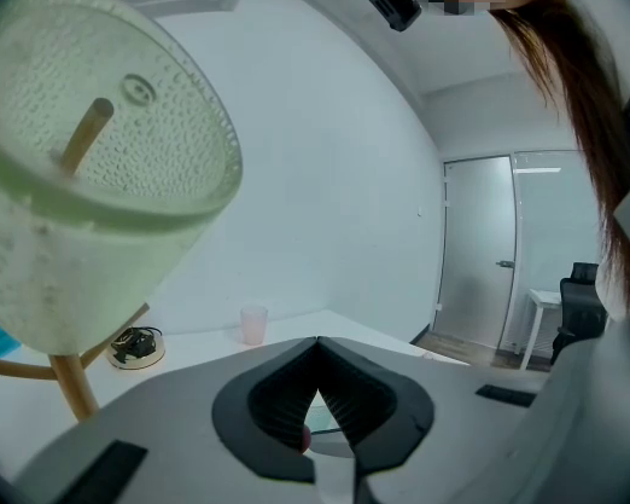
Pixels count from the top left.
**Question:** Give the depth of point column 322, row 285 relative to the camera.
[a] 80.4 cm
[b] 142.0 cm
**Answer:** [a] 80.4 cm

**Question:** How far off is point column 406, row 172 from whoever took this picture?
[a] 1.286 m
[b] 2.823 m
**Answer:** [a] 1.286 m

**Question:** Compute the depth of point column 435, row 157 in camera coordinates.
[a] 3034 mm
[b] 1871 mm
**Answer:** [b] 1871 mm

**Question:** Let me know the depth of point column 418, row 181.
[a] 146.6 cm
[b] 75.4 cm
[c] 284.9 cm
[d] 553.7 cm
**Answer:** [a] 146.6 cm

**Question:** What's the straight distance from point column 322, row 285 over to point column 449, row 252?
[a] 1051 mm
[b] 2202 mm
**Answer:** [b] 2202 mm

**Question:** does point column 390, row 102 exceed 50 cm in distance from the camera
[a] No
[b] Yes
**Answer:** [b] Yes

